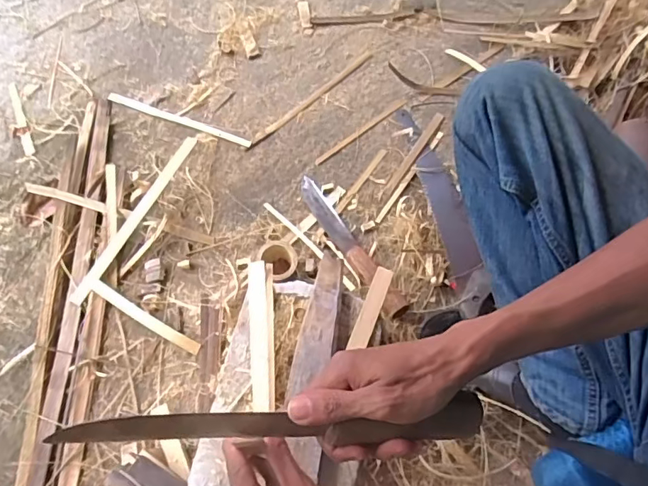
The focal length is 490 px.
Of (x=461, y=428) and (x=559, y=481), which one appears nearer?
(x=461, y=428)

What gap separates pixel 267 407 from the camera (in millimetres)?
601

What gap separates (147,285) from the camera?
802 millimetres

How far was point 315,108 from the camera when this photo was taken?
0.968 metres

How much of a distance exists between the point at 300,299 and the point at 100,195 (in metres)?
0.422

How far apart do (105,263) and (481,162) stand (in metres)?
0.610

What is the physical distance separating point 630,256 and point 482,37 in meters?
0.801

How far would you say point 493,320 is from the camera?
0.353 metres

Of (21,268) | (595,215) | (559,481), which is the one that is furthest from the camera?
(21,268)

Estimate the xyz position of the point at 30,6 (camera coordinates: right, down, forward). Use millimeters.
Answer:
(-695, -561, 1161)

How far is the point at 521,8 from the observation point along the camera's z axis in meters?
1.034

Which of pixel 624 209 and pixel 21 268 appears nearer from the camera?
pixel 624 209

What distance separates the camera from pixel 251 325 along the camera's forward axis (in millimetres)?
658

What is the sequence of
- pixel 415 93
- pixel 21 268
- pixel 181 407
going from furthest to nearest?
pixel 415 93 > pixel 21 268 > pixel 181 407

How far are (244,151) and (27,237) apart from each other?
41.5cm

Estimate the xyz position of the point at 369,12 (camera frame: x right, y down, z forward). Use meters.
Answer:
(0.100, -0.506, 1.074)

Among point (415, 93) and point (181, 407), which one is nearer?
point (181, 407)

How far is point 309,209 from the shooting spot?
2.806 ft

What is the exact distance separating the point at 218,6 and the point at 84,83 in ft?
1.123

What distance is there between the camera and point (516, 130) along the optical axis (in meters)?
0.473

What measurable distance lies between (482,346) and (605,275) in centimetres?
10.3

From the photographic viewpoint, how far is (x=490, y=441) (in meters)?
0.646

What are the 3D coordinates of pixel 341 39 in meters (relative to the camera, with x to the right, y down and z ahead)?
(0.037, -0.436, 1.048)
